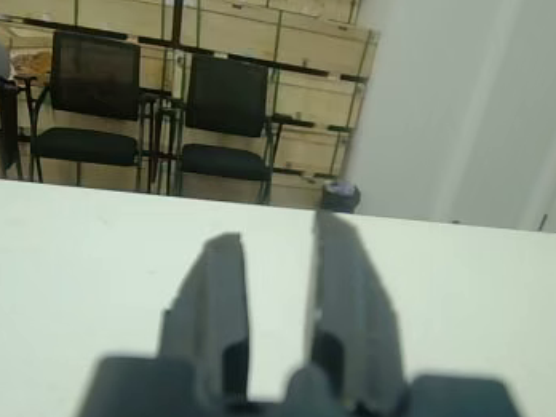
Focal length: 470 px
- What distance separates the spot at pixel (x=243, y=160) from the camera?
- Relative to the camera, the spot at pixel (x=243, y=160) sits at a depth of 2.326 metres.
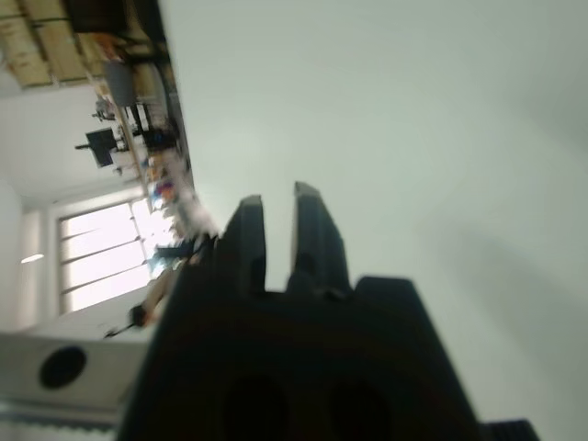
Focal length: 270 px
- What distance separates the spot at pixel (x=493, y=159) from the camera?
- Relative to the camera, the spot at pixel (x=493, y=159) sits at a depth of 0.118 metres.
